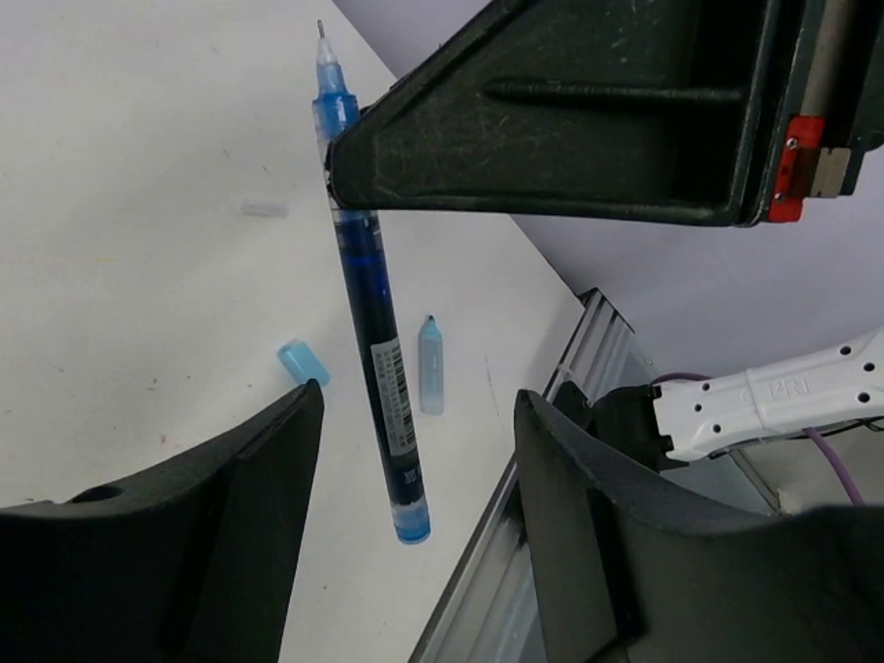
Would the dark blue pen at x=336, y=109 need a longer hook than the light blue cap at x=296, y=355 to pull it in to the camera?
No.

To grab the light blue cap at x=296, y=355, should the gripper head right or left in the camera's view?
Left.

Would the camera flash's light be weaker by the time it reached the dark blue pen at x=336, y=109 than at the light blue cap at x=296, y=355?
No.

